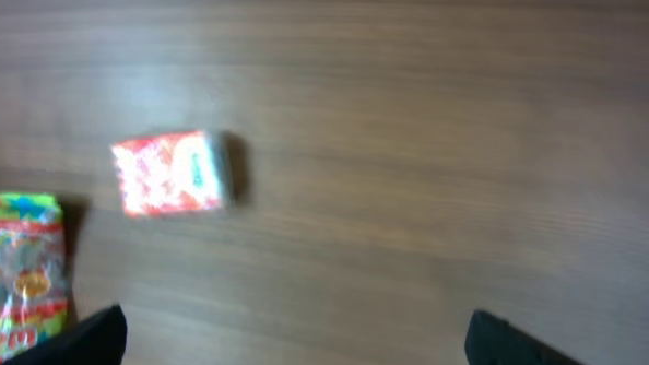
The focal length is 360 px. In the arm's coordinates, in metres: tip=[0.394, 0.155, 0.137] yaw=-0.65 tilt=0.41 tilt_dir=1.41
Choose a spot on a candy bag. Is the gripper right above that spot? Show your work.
Candy bag: at (9, 285)
Spot straight below the gripper: (341, 231)
Offset right in the picture: about -0.252 m
Offset up in the picture: about -0.048 m
Picture right, in the arm's axes = (cos(yaw), sin(yaw)) = (cos(-0.65), sin(-0.65)) = (0.796, -0.605)
Picture up, in the arm's axes = (-sin(yaw), cos(yaw)) = (0.605, 0.796)
Move = offset right * picture right + offset up * picture up = -0.252 * (0.796, -0.605) + (-0.048) * (0.605, 0.796) = (-0.230, 0.114) m
New position = tip + move = (0.394, 0.155) + (-0.230, 0.114) = (0.164, 0.269) m
Distance to move = sqrt((-0.230)^2 + 0.114^2) = 0.257 m
Lined up (within 0.02 m)? 0.257 >= 0.02, so no
